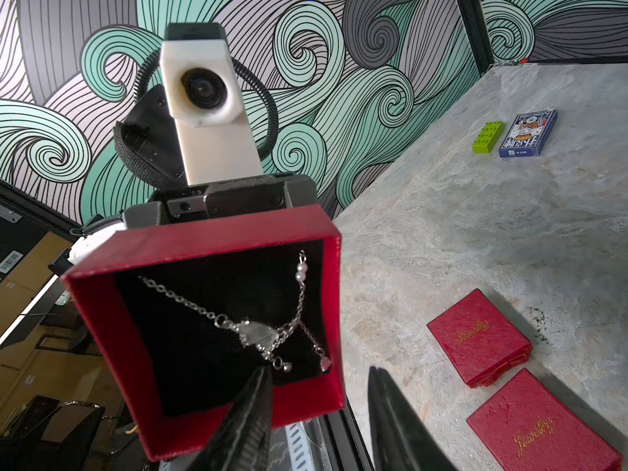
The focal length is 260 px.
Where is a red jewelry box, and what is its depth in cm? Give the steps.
Pixel: (483, 344)
Edges: (451, 361), (507, 320)
Size in the image = sqrt((507 - 451)^2 + (361 - 320)^2) = 69 px
Actual size: about 8.2 cm
Distance from the camera = focal length * actual size / size in the image = 260 * 8.2 / 69 = 30.9 cm
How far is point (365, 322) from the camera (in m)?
0.486
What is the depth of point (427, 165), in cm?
63.1
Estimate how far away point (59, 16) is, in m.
0.457
